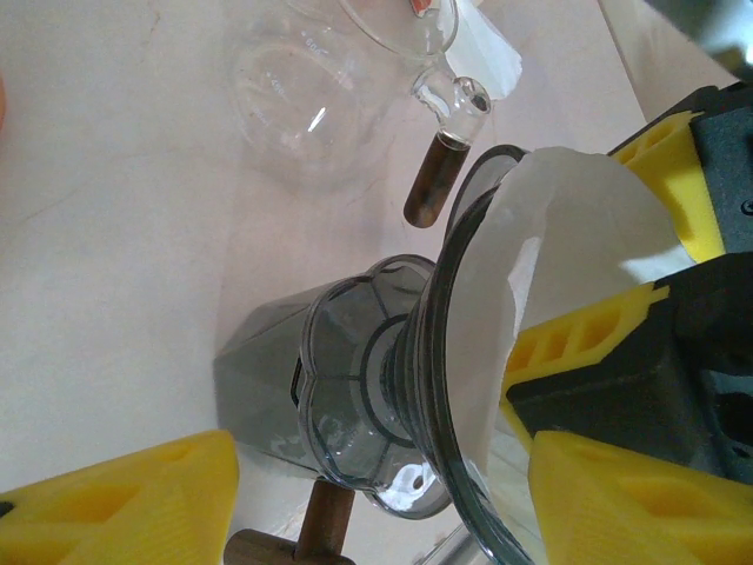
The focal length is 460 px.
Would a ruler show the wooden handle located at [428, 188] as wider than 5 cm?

No.

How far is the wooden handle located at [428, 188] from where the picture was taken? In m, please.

Close to 0.263 m.

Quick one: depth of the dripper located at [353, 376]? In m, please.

About 0.162 m from the camera.

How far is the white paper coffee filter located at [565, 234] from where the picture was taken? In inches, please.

Somewhere near 4.6 in.

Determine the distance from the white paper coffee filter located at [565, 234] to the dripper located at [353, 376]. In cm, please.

Close to 8.5 cm.

